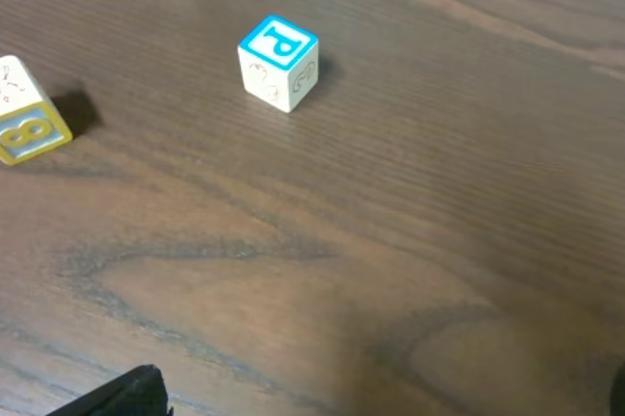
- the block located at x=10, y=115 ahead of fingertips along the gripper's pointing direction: 4.7 inches
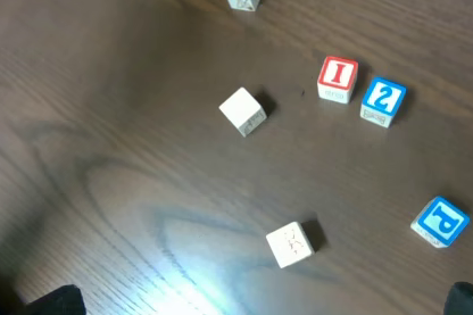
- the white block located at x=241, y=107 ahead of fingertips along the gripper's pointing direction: 10.7 inches
